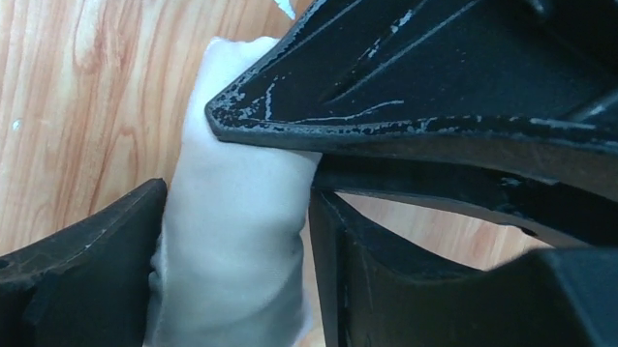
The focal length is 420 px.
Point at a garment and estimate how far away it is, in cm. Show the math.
Location: (230, 310)
Edges: (166, 202), (304, 216)
Size in the image = √((304 - 166)² + (216 - 202)²) = 139 px
Physical size ≈ 4.1 cm
Distance from the camera = focal length × physical size / size in the image = 420 × 4.1 / 139 = 12.4 cm
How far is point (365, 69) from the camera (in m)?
0.097
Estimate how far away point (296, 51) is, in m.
0.112
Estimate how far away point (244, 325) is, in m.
0.120
